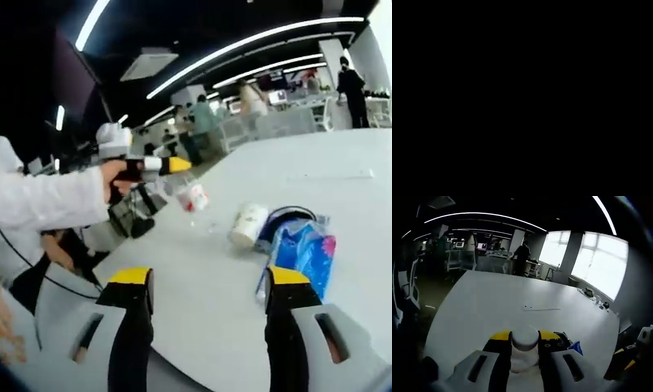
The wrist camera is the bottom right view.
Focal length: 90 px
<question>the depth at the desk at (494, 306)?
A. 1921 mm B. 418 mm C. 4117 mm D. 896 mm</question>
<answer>B.</answer>
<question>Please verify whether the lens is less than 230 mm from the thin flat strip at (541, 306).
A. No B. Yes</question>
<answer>A.</answer>
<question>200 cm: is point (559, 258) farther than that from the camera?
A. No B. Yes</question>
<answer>B.</answer>
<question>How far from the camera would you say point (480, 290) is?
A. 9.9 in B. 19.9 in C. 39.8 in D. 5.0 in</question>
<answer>B.</answer>
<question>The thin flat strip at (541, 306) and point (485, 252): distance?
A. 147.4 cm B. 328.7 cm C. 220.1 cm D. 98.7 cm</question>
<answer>B.</answer>
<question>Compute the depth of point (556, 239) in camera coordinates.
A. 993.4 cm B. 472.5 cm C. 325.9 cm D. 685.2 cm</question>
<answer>C.</answer>
